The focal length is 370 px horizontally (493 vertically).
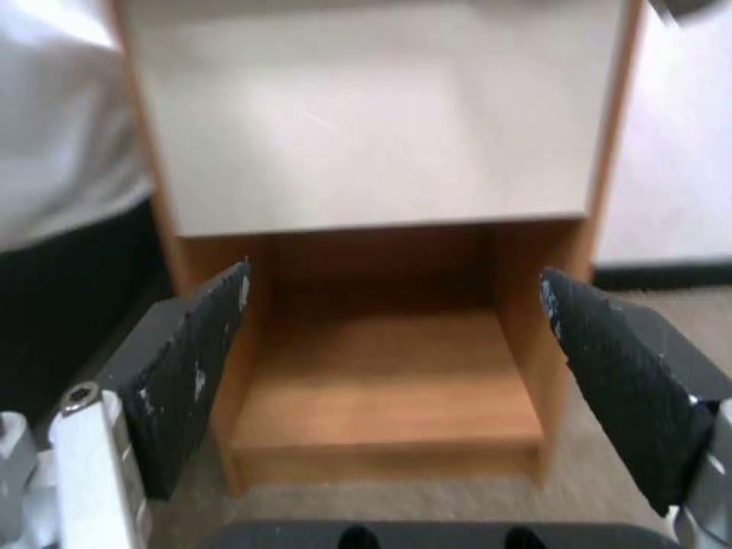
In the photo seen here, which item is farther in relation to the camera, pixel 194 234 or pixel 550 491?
pixel 550 491

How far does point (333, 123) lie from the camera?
28.9 centimetres

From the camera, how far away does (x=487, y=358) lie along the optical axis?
51.8 centimetres

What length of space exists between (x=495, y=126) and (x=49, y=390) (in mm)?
408

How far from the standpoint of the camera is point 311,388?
49.9cm

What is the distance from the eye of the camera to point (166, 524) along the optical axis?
45.3 centimetres

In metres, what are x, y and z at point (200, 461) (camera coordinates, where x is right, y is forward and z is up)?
(-0.227, 0.510, -0.193)

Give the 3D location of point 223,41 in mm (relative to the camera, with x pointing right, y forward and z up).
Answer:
(-103, 269, 128)

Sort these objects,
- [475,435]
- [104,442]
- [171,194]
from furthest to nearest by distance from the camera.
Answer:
[475,435], [171,194], [104,442]

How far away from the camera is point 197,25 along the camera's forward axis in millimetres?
265

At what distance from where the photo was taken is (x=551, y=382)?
415mm

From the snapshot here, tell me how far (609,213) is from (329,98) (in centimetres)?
58.0

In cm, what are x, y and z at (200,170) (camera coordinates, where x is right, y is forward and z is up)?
(-13.6, 30.7, 6.5)

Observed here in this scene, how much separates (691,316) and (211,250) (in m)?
0.794

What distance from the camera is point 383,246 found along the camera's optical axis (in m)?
0.668

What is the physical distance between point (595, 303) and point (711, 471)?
35 millimetres

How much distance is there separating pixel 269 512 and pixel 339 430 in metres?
0.119

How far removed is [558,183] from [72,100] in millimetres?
401

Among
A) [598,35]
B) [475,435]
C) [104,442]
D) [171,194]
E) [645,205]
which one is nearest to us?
[104,442]

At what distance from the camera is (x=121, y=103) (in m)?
0.336

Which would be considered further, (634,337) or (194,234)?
(194,234)

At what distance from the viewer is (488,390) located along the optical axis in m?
0.479

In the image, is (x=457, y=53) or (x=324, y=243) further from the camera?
(x=324, y=243)
